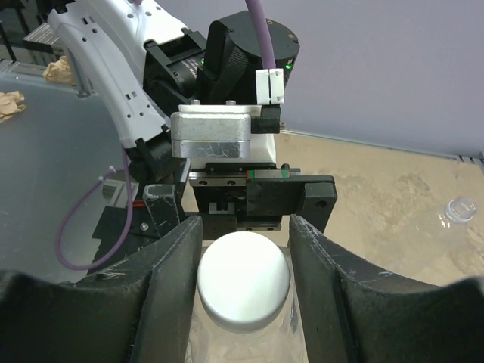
Which lateral direction should the tall bottle located at (437, 231) be displaced in so that it is horizontally centred in the frame, the camera remaining stationary?
Left.
Judging by depth from the camera, is the white cap located at (244, 279) closer or farther than the tall bottle located at (437, 231)?
Closer.
Does the white cap located at (244, 279) come in wider than 9 centimetres?
No.
